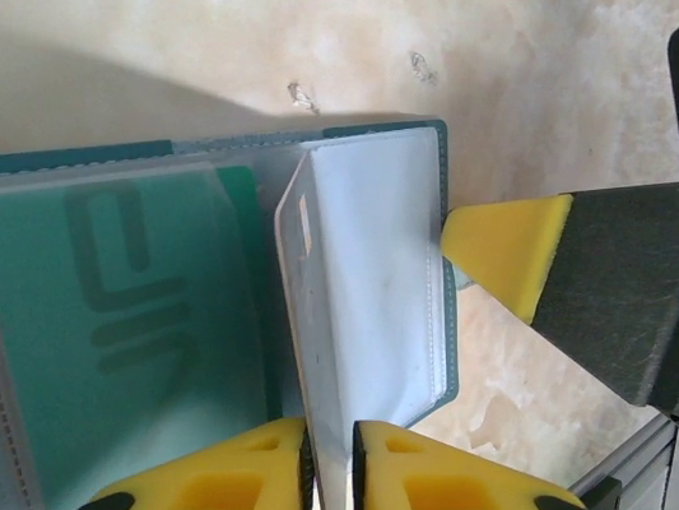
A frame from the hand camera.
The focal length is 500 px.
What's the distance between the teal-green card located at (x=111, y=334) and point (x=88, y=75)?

5.0 cm

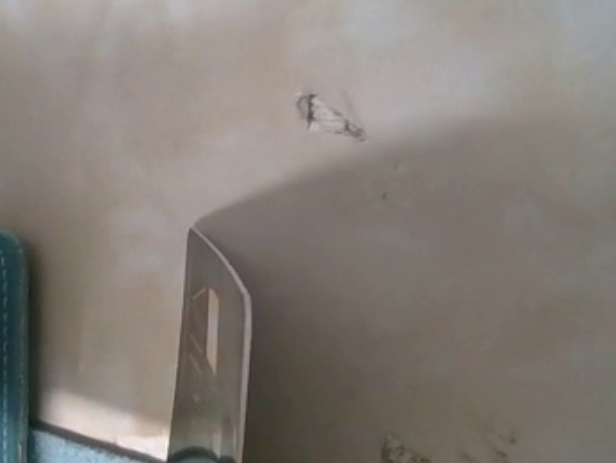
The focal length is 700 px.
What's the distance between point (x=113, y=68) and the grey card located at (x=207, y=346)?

5.4 cm

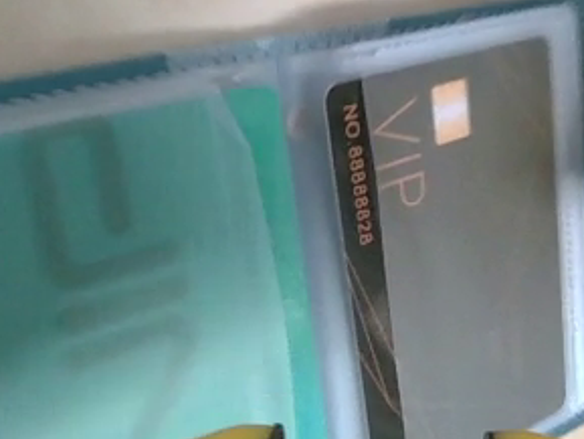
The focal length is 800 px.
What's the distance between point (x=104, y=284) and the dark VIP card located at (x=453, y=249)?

6.7 cm

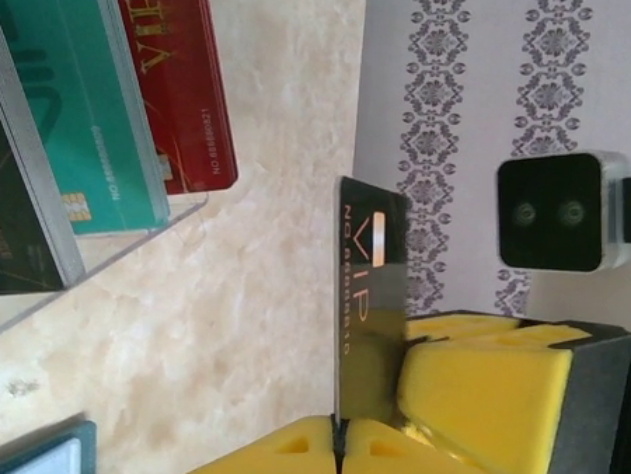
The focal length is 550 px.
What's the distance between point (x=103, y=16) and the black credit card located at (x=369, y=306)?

12.7 cm

